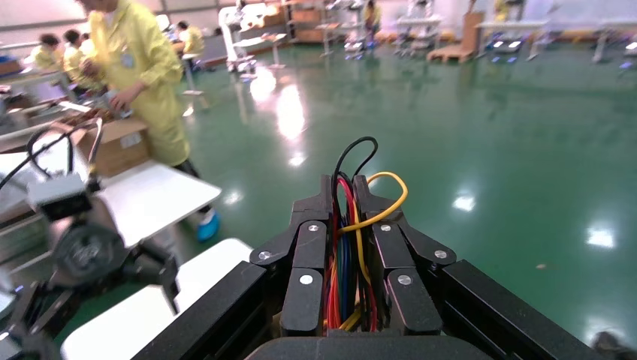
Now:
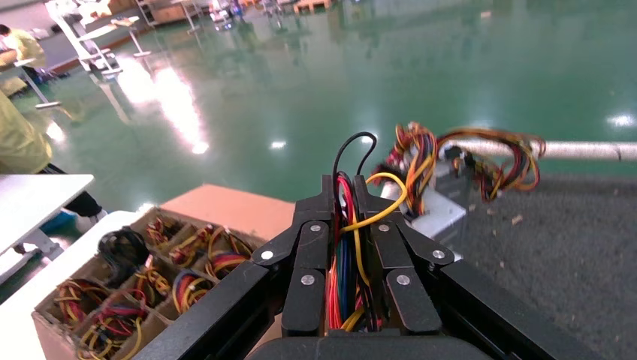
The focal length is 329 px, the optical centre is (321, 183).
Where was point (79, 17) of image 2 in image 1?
[239, 27]
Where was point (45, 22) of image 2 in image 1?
[213, 24]
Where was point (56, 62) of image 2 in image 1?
[209, 57]
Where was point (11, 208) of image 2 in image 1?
[151, 199]
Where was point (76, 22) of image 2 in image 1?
[236, 30]
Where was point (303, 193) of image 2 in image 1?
hidden
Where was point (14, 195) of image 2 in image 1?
[156, 186]
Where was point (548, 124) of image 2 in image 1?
out of view
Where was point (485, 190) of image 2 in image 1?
out of view
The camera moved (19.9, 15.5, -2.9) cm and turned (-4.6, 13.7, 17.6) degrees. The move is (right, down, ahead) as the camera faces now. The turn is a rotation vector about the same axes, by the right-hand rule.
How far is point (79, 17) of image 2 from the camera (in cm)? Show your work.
In image 1: (239, 27)
Lens distortion: small
Without the rotation = (239, 27) rotated by (4.6, -13.7, -17.6) degrees = (86, 24)
Disparity in x = 86 - 79 = 7 px, too small to triangulate
Estimated depth ≈ 595.1 cm
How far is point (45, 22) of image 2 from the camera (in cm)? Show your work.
In image 1: (213, 24)
Lens distortion: small
Without the rotation = (213, 24) rotated by (4.6, -13.7, -17.6) degrees = (52, 27)
Disparity in x = 52 - 45 = 7 px, too small to triangulate
Estimated depth ≈ 591.3 cm
